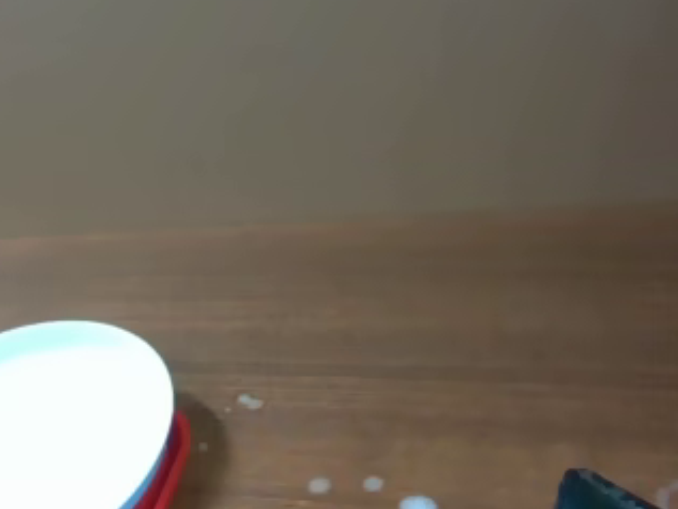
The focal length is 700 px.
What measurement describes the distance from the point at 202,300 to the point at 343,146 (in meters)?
0.18

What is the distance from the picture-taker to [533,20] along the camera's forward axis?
547 mm

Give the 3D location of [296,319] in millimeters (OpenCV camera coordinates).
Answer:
(-31, 46, 492)

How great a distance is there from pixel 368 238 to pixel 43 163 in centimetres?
31.4

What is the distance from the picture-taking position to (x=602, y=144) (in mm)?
590

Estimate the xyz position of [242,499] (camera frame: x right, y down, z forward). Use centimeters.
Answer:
(-4.8, 12.2, 34.4)

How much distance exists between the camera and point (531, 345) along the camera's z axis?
44.8 cm

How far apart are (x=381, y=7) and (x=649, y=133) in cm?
23.0

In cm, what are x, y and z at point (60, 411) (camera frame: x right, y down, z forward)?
(-16.5, 9.4, 39.3)

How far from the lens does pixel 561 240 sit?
0.57 m

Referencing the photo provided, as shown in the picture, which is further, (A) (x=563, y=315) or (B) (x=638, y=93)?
(B) (x=638, y=93)

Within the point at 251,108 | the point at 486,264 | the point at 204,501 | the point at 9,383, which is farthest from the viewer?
the point at 251,108

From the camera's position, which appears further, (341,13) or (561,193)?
(561,193)

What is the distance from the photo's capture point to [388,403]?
406 mm

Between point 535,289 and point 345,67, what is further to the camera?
point 345,67

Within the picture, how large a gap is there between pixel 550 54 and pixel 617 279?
0.582ft

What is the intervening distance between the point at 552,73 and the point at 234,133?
25.8 cm

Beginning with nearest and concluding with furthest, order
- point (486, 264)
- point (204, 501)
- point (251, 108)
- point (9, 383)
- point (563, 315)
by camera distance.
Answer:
point (204, 501) → point (9, 383) → point (563, 315) → point (486, 264) → point (251, 108)

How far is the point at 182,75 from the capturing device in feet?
1.90

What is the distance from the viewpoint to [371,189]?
620 mm

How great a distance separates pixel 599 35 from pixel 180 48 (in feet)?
1.06

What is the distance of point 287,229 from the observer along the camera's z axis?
62.8cm

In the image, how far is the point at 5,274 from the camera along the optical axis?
59.3 cm
